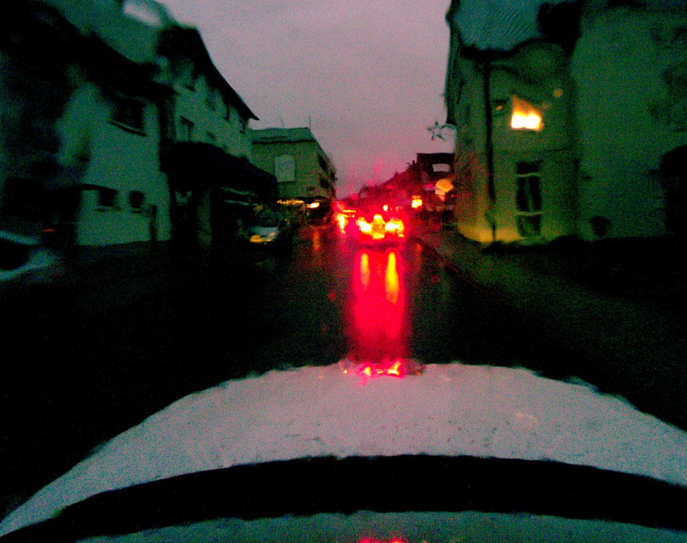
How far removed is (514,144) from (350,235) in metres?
7.83

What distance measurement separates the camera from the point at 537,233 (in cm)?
1336

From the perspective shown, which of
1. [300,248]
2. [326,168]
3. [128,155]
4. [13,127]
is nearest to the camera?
[13,127]

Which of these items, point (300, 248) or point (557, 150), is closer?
point (557, 150)

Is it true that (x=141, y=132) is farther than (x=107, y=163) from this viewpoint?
Yes

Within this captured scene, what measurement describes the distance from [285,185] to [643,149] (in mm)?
46740

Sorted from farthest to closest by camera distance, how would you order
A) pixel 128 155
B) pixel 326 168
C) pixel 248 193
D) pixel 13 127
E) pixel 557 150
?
pixel 326 168 > pixel 248 193 > pixel 128 155 > pixel 557 150 > pixel 13 127

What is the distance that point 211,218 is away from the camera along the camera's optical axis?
68.2ft

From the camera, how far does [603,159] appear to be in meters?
11.7

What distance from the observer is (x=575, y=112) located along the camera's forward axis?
39.0 ft

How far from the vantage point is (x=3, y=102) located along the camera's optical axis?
10796 mm

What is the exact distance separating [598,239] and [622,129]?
3.62 meters

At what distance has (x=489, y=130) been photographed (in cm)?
1286

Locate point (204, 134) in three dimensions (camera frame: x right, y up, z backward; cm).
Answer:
(-779, 770, -2297)

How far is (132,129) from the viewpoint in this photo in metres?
15.9

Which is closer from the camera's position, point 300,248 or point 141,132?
point 141,132

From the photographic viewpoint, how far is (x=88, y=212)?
1391 cm

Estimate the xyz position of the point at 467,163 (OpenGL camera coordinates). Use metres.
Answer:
(5.03, 4.25, -15.24)

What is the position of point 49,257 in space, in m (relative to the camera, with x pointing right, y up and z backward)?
(-4.23, 0.25, -6.42)

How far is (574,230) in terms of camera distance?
12823 millimetres

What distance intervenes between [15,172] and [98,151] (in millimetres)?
3077

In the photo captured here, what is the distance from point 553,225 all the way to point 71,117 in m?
15.9

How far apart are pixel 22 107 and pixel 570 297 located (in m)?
13.5
